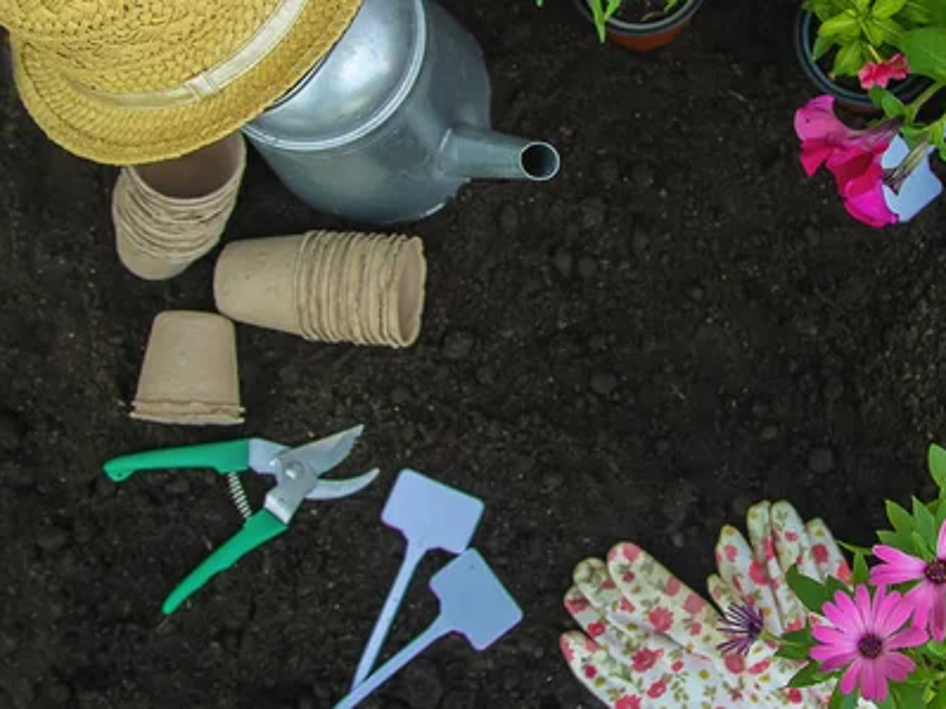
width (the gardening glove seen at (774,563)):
0.1 metres
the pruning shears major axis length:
0.2 metres
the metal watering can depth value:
1.4 metres
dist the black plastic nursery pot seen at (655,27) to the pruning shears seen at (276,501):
0.4 metres
